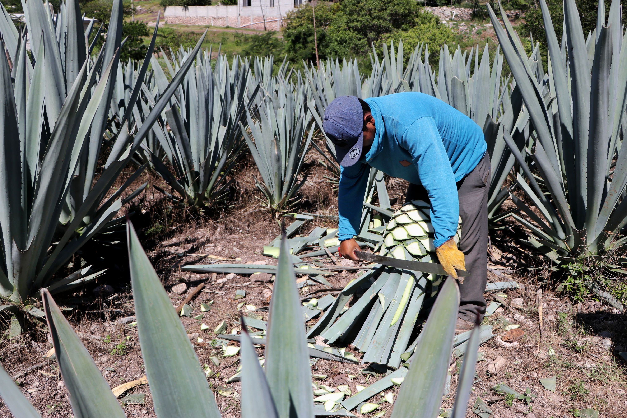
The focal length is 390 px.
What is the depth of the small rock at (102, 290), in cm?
234.2
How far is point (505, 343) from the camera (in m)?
1.927
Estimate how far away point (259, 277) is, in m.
2.580
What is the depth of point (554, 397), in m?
1.613
